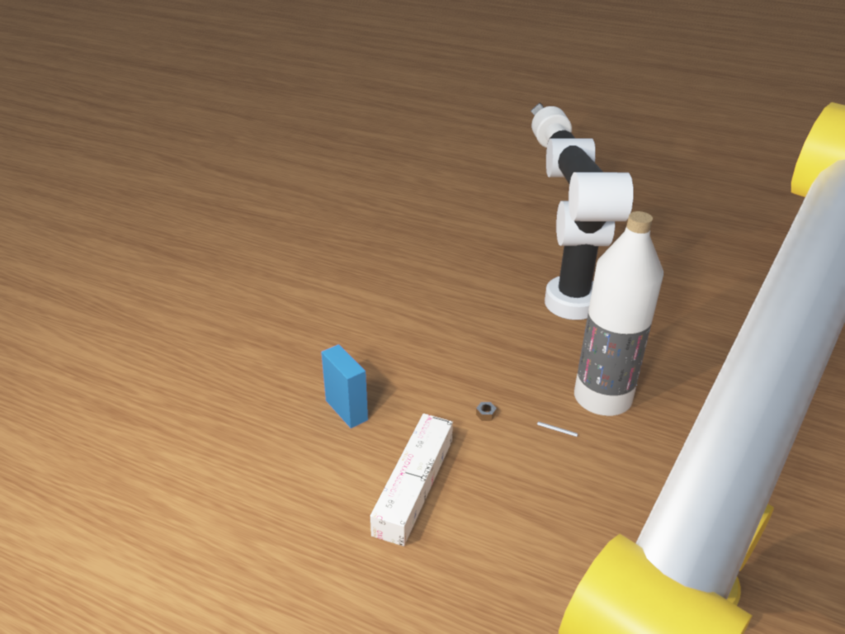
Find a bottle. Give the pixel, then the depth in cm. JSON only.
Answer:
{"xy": [619, 319], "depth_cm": 101.4}

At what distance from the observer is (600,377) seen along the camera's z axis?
108.1 centimetres

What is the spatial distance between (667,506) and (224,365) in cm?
87.9

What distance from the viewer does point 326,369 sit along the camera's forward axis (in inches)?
42.81

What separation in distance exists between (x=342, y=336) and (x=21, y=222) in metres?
0.784

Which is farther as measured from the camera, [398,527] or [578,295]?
[578,295]

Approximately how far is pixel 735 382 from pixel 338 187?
51.51 inches

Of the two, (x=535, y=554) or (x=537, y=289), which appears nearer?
(x=535, y=554)

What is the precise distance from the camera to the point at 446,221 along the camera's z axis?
1574mm

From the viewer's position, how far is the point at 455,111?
2.052 meters

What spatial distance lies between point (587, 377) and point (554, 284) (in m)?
0.274

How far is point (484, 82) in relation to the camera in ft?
7.342

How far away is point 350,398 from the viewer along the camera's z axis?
1.056 meters

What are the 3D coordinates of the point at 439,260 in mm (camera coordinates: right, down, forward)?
(33, -109, 1454)

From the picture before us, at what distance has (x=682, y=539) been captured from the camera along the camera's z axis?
0.436 meters

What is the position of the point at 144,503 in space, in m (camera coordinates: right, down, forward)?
(-0.362, 0.242, 0.980)

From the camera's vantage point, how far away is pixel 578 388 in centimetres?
113.3

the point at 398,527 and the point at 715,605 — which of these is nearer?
the point at 715,605
